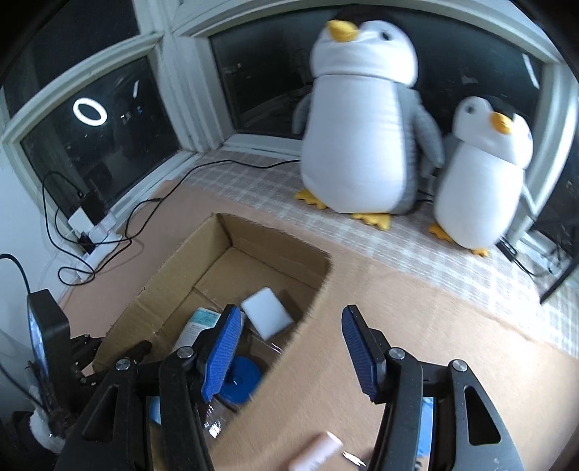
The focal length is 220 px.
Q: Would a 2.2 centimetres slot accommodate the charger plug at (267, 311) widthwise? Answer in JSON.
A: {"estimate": false}
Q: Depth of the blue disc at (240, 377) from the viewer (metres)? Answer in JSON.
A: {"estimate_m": 0.18}
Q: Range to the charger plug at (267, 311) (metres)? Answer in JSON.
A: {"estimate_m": 0.21}
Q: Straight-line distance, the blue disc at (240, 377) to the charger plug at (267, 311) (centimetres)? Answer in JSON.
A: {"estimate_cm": 7}
